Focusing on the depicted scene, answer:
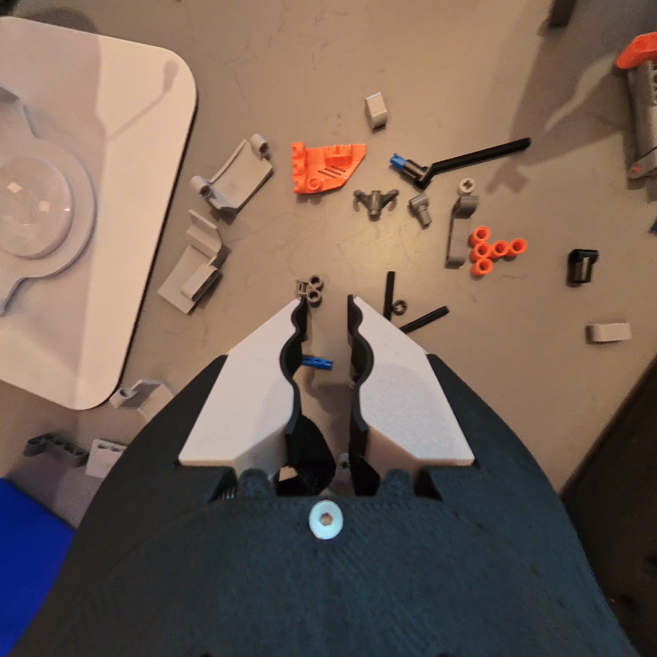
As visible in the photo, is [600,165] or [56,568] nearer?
[600,165]

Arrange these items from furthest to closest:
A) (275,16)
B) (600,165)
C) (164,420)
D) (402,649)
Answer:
(275,16) > (600,165) > (164,420) > (402,649)

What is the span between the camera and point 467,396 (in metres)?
0.08

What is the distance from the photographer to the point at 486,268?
5.50 inches

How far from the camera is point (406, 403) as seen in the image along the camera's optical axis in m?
0.08

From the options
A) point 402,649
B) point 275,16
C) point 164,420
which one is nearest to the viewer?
point 402,649

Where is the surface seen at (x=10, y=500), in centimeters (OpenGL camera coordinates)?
(-20.4, -11.0, -17.6)

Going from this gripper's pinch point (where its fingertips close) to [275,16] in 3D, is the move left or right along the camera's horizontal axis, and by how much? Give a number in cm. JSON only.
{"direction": "left", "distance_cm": 3.0}

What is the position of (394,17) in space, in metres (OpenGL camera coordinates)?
(0.036, 0.167, -0.148)

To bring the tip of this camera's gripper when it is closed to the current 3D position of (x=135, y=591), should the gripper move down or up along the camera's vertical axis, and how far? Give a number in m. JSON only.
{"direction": "down", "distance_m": 0.055}

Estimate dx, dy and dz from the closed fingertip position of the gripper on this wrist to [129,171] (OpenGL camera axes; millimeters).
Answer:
(-122, 80, -17)

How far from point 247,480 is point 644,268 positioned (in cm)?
19.6

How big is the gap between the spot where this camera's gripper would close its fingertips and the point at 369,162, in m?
0.08

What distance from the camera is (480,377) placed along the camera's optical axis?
0.15 metres

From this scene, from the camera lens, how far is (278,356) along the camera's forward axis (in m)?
0.09

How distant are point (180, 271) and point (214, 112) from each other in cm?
9.6

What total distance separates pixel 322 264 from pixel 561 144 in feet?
0.44

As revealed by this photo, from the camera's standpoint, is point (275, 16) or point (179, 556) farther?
point (275, 16)

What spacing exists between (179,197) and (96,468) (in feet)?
0.58

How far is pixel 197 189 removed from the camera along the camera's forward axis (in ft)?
0.47

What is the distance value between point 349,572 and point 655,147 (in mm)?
199

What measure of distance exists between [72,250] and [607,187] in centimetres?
29.8

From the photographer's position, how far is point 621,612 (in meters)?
0.12

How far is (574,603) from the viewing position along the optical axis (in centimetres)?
4.3

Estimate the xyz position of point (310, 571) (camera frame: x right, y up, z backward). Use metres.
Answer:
(-0.003, -0.038, -0.043)

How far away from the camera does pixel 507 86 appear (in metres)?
0.14
